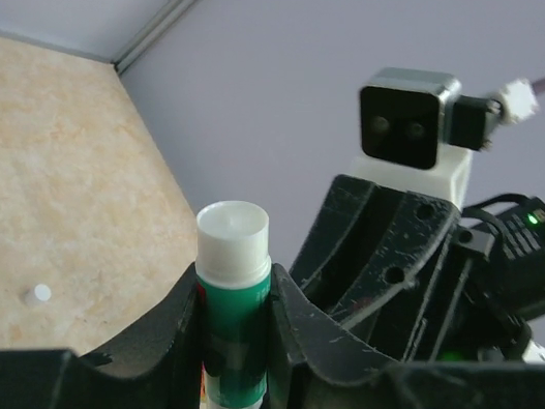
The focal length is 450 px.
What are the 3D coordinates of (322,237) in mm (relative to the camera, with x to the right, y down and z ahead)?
(22, 15, 204)

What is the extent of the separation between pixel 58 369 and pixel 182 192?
845 mm

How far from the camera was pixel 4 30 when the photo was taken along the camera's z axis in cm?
68.5

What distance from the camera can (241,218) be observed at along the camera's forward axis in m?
0.109

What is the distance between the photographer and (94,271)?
22.15 inches

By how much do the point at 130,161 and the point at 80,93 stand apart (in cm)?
14.1

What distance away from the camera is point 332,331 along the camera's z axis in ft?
0.306

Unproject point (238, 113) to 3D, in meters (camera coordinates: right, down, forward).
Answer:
(-0.067, -0.173, 0.856)

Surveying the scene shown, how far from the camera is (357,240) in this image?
20.6 centimetres

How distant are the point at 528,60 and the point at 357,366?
29.40 inches

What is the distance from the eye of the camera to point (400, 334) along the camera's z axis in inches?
7.63

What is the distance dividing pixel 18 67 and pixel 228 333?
0.688 meters

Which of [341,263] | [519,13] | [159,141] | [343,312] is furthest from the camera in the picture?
[159,141]

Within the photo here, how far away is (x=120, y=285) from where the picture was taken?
23.16 inches

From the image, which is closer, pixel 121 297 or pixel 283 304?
pixel 283 304

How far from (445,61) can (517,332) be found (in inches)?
22.25

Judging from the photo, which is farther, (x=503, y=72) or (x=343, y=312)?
(x=503, y=72)

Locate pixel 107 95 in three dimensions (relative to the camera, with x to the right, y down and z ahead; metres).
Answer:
(-0.306, -0.200, 0.806)

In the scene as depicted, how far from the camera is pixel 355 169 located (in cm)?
23.1

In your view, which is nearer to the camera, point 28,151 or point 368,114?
point 368,114

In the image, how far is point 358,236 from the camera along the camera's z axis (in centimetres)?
20.7

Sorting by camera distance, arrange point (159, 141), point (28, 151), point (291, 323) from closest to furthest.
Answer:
point (291, 323), point (28, 151), point (159, 141)

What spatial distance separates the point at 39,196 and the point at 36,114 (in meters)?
0.146
